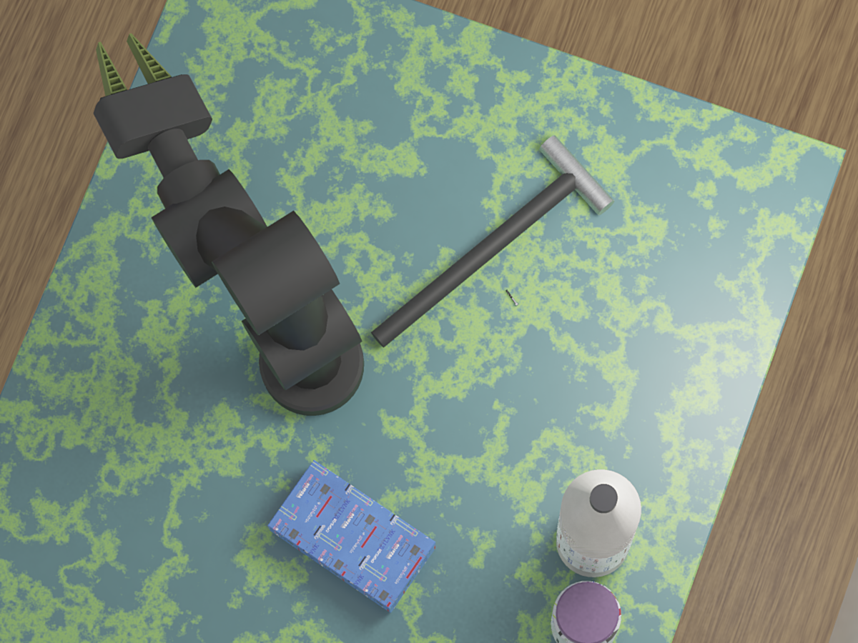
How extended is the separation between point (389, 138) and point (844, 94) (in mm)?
1145

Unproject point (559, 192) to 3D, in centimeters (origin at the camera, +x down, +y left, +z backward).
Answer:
(-15.7, -15.9, -311.5)

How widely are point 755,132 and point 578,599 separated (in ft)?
2.11

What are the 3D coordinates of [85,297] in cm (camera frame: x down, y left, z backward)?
(-2.9, 42.0, -312.5)

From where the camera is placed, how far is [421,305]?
3.09m

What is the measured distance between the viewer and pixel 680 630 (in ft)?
12.67

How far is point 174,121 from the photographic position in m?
2.92

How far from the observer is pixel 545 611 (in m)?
3.02

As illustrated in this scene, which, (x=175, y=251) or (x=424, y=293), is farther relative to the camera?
(x=424, y=293)

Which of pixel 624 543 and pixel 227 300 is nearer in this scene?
pixel 624 543

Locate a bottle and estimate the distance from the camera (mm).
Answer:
(597, 522), 2769 mm

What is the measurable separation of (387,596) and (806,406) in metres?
1.15

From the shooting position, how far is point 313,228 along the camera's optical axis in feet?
10.29

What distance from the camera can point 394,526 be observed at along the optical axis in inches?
118.41

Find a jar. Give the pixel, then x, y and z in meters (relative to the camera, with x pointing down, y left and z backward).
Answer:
(585,614), at (0.333, -0.178, -2.905)

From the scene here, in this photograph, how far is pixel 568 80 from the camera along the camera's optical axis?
10.413 feet

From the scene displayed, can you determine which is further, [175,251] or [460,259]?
[460,259]

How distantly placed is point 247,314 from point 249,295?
2.1 cm

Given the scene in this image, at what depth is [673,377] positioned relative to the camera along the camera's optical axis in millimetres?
3083
